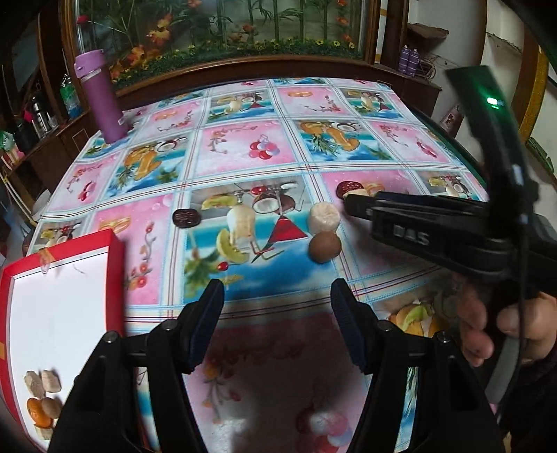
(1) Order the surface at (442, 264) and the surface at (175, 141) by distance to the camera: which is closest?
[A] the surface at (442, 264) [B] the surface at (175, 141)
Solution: [A]
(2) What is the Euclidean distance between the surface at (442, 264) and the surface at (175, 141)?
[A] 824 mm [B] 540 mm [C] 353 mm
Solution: [C]
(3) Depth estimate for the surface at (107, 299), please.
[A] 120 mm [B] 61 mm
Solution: [A]
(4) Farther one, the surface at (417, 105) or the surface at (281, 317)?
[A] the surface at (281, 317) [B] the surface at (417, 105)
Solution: [B]
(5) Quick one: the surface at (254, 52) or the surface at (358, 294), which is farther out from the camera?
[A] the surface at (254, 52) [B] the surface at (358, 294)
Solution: [A]
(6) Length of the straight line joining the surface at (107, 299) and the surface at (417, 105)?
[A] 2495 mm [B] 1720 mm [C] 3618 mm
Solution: [B]
